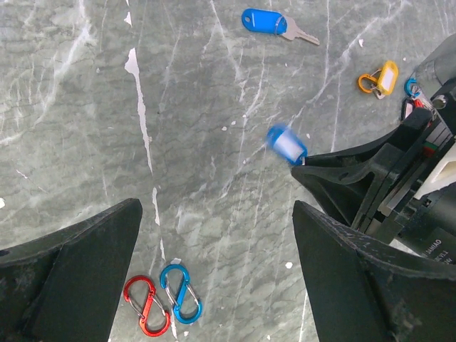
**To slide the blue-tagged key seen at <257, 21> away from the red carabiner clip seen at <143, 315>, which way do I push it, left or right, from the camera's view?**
Right

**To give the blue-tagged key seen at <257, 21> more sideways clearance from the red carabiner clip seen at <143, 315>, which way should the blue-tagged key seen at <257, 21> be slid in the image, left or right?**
Right

